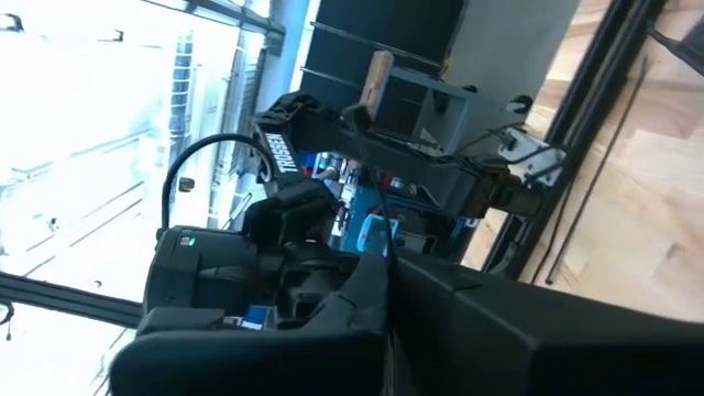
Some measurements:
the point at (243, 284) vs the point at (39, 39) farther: the point at (39, 39)
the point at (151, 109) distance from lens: 3.57 m
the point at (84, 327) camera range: 3.24 m
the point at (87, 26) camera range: 2.58 m
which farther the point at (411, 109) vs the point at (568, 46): the point at (411, 109)
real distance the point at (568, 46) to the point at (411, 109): 2.72 m
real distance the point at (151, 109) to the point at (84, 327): 2.15 m
